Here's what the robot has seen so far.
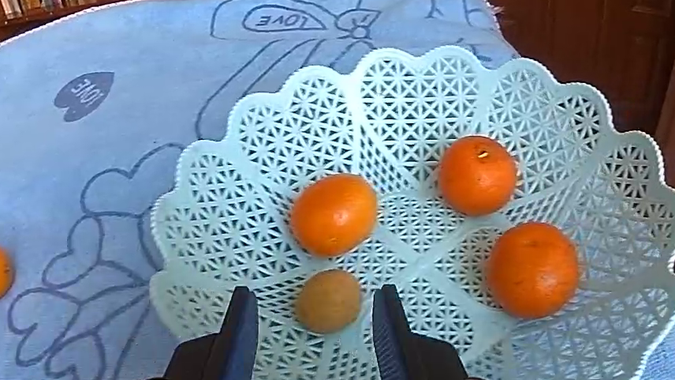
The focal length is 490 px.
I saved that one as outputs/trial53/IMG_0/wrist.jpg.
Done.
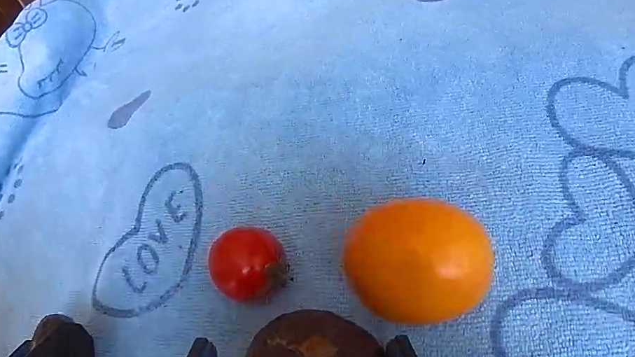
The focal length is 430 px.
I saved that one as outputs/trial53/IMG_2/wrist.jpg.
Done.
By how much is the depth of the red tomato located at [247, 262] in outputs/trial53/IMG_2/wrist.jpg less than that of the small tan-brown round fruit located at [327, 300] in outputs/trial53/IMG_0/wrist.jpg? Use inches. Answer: 1.8
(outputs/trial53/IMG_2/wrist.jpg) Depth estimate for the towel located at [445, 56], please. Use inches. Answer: 7.1
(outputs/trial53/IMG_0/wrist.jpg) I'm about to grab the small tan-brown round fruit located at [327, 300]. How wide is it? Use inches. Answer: 1.1
